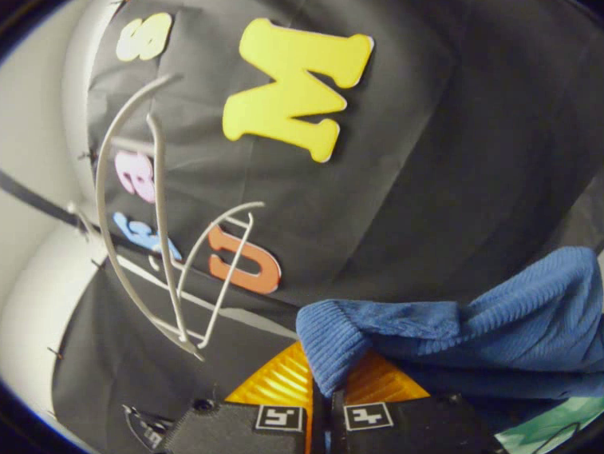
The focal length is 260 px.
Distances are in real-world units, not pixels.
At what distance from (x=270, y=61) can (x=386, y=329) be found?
58.2cm

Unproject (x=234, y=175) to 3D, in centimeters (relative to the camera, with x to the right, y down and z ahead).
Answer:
(-17.8, -15.3, 64.7)

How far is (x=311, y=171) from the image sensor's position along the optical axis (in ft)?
1.909

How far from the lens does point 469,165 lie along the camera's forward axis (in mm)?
473

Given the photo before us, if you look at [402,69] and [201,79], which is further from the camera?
[201,79]

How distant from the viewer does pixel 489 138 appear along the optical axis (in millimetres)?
423

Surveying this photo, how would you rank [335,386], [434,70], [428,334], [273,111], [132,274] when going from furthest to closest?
[132,274] > [273,111] > [434,70] > [428,334] > [335,386]

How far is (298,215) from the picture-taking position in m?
0.658

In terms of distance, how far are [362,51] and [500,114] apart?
0.334m

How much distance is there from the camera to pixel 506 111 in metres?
0.370

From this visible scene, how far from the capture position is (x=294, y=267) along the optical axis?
2.483ft

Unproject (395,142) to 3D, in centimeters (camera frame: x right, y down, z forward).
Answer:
(19.5, -20.5, 49.2)

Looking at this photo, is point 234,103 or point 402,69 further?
point 234,103

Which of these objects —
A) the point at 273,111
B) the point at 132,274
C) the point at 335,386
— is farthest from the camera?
the point at 132,274

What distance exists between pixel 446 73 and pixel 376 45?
155 millimetres

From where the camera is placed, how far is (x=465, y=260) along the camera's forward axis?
60.3 centimetres

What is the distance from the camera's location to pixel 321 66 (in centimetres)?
42.8

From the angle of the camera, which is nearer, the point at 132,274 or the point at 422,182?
the point at 422,182

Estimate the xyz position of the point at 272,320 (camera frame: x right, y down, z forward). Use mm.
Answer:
(-111, 379, 865)

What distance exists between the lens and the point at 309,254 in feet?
2.347

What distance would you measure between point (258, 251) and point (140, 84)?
0.738 metres

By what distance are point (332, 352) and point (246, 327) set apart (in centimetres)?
90.7

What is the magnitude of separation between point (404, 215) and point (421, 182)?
10.2 centimetres
